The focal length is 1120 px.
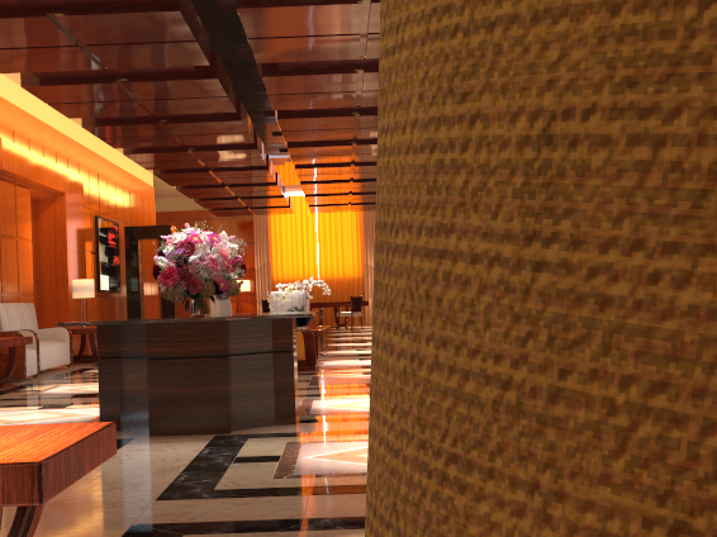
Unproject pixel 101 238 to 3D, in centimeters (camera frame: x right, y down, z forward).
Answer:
(-494, -57, 2146)

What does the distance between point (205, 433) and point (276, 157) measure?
19343mm

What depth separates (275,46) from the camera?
10.8 metres

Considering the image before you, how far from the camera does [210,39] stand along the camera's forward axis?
14174mm

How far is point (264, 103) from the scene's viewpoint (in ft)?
61.9

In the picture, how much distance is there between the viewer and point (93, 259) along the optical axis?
20.9 meters

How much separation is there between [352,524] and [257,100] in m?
15.1

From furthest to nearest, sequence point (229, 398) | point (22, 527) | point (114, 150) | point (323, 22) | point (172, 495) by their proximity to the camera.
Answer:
1. point (114, 150)
2. point (323, 22)
3. point (229, 398)
4. point (172, 495)
5. point (22, 527)

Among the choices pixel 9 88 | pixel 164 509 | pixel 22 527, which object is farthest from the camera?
pixel 9 88

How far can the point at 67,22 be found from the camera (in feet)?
31.3

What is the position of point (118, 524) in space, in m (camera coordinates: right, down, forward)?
(-0.91, 0.98, 4.23)

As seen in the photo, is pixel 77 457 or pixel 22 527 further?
pixel 22 527

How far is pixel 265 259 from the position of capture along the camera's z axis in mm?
34598

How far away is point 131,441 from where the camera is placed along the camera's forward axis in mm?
6871

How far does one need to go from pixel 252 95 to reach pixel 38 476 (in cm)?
1632

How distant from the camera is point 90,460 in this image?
8.41ft

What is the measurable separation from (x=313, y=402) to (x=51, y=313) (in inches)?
405

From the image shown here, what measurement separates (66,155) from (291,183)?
13.0 meters

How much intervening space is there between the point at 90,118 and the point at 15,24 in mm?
5592

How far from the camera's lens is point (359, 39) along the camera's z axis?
10.7 m

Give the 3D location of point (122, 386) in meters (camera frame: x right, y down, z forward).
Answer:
(-1.58, 0.79, 7.45)

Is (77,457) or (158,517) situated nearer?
(77,457)

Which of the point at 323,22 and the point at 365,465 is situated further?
the point at 323,22
